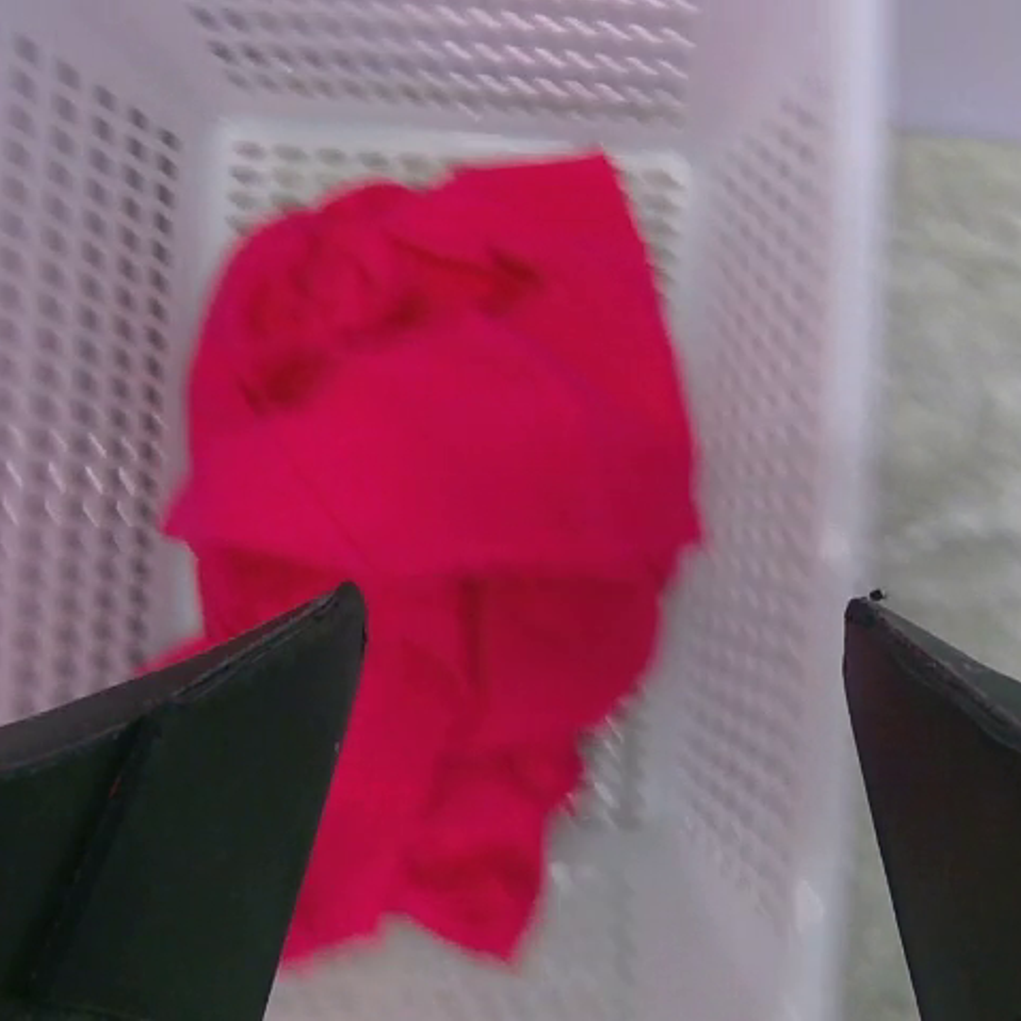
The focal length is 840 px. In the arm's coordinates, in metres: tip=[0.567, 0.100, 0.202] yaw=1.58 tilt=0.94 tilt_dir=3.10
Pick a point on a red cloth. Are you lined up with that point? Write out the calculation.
Red cloth: at (440, 418)
Going straight down, the gripper lands at: (594, 589)
Gap right in the picture ~ -0.049 m
Gap up in the picture ~ 0.052 m
Picture right, in the arm's axes = (cos(yaw), sin(yaw)) = (cos(1.58), sin(1.58)) = (-0.009, 1.000)
Picture up, in the arm's axes = (-sin(yaw), cos(yaw)) = (-1.000, -0.009)
Move = gap right * picture right + gap up * picture up = -0.049 * (-0.009, 1.000) + 0.052 * (-1.000, -0.009) = (-0.052, -0.049) m
Target = tip + move = (0.567, 0.100) + (-0.052, -0.049) = (0.515, 0.051) m
Distance to move = sqrt((-0.052)**2 + (-0.049)**2) = 0.071 m
Lined up (within 0.02 m)? 0.071 >= 0.02, so no
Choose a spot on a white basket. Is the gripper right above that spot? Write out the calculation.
White basket: at (128, 131)
Going straight down, the gripper lands at: (594, 589)
Gap right in the picture ~ -0.159 m
Gap up in the picture ~ 0.152 m
Picture right, in the arm's axes = (cos(yaw), sin(yaw)) = (cos(1.58), sin(1.58)) = (-0.009, 1.000)
Picture up, in the arm's axes = (-sin(yaw), cos(yaw)) = (-1.000, -0.009)
Move = gap right * picture right + gap up * picture up = -0.159 * (-0.009, 1.000) + 0.152 * (-1.000, -0.009) = (-0.151, -0.160) m
Target = tip + move = (0.567, 0.100) + (-0.151, -0.160) = (0.416, -0.060) m
Distance to move = sqrt((-0.151)**2 + (-0.160)**2) = 0.220 m
Lined up (within 0.02 m)? 0.220 >= 0.02, so no
